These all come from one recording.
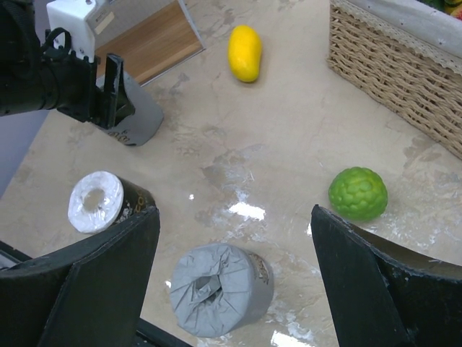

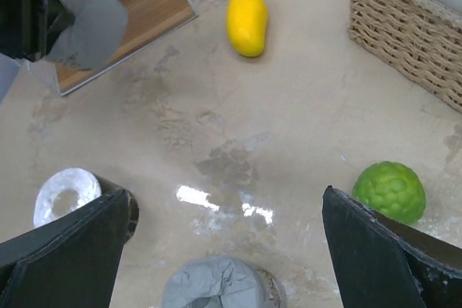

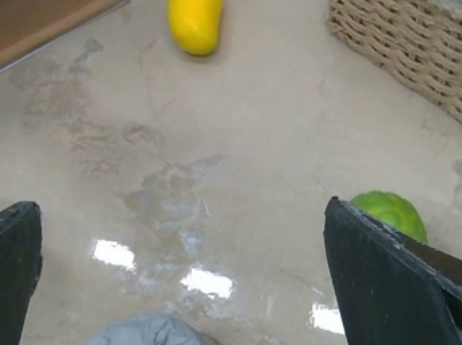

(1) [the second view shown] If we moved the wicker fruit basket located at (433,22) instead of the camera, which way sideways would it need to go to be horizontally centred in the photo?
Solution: left
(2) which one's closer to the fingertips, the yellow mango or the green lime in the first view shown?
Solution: green lime
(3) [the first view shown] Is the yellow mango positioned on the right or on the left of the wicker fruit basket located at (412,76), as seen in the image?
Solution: left
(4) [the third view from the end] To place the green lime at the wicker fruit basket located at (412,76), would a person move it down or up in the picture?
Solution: up
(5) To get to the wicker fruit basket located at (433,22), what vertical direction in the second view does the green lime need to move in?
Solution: up
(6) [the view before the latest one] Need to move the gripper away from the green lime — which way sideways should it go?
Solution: left
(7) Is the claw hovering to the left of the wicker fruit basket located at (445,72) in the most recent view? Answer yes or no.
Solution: yes
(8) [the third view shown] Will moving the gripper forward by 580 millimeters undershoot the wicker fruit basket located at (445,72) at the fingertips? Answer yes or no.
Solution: no
